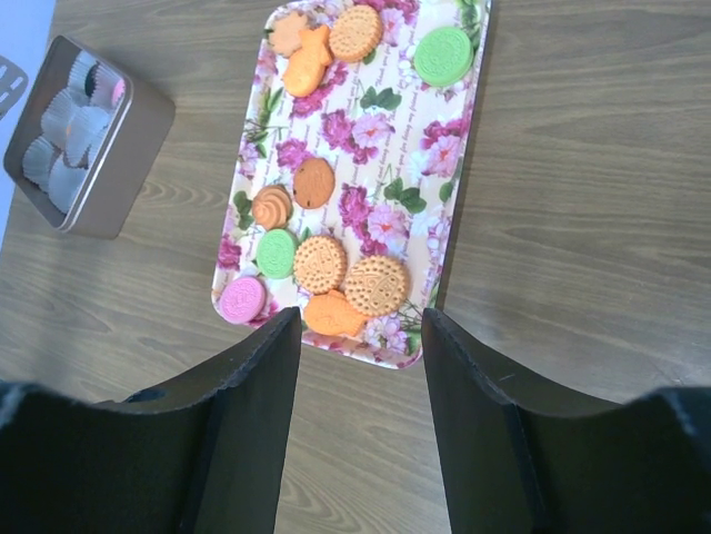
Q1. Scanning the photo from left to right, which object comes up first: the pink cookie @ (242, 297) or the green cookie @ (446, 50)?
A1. The pink cookie.

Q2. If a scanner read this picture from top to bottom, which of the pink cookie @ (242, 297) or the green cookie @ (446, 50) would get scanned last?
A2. The pink cookie.

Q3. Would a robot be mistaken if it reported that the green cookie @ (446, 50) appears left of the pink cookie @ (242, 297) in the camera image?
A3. Yes.

